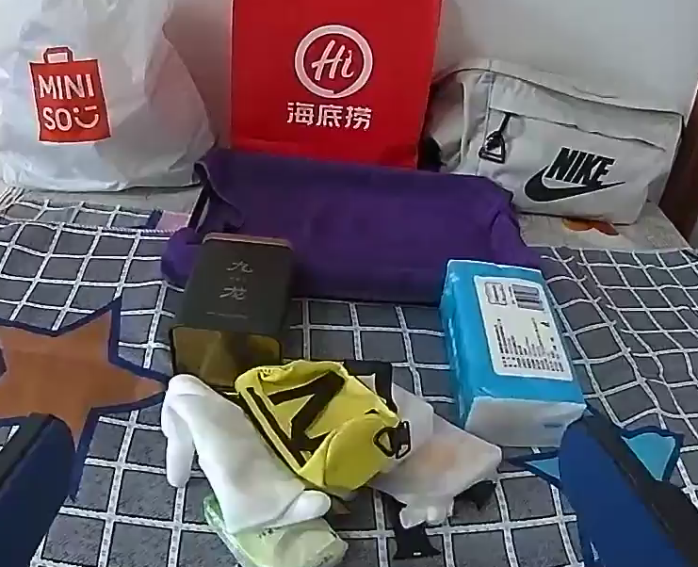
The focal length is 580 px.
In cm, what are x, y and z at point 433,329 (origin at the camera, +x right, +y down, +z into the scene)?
(7.7, 4.1, 51.9)

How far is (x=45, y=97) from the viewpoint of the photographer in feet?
1.711

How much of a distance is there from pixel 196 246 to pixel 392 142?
0.288 m

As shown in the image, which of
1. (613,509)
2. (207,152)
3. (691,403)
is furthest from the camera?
(207,152)

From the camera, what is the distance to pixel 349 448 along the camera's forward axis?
32.4cm

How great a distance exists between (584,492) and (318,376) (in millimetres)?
297

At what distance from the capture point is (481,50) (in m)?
0.736

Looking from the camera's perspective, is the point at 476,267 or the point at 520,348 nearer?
the point at 520,348

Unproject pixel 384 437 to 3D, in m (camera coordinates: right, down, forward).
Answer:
(0.022, 0.091, 0.335)

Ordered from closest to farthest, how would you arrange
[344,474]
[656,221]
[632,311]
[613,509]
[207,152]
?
[613,509] → [344,474] → [632,311] → [207,152] → [656,221]

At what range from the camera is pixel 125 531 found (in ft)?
1.049

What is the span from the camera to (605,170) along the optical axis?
685mm

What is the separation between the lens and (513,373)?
403 mm

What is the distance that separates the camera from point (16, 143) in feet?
1.867

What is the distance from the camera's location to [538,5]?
700 millimetres

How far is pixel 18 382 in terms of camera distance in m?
0.392

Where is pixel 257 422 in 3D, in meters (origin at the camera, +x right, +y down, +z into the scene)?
(-0.057, 0.088, 0.357)

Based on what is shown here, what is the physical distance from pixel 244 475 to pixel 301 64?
46.4 cm

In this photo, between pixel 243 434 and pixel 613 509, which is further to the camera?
pixel 243 434

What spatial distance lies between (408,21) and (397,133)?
136mm

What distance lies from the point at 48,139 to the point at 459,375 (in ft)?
1.569

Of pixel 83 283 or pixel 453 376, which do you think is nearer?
pixel 453 376

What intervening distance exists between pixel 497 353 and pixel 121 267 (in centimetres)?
34.9
